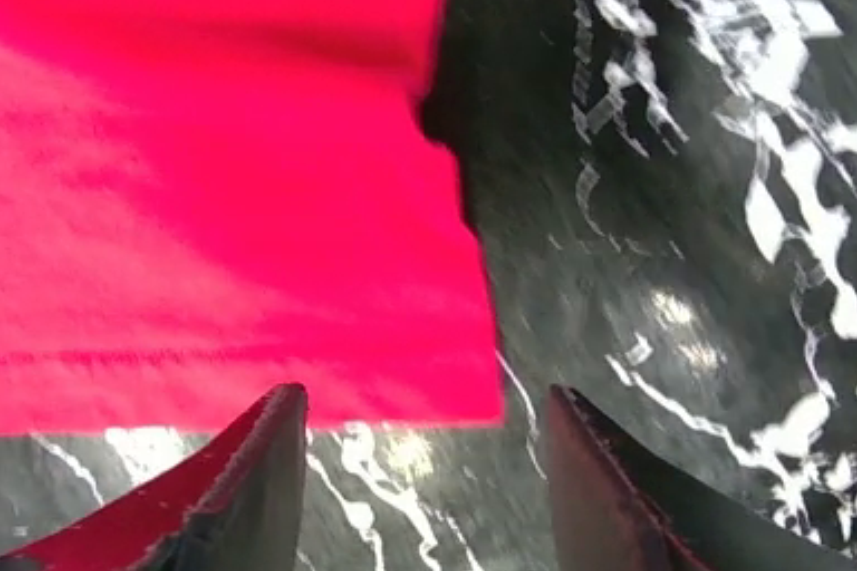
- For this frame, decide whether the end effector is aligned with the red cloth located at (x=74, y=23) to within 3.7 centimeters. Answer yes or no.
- No
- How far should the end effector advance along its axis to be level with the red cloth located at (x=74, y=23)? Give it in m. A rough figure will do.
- 0.08 meters
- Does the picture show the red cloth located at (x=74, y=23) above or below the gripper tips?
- Above
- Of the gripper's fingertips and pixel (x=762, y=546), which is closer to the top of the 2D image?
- The gripper's fingertips
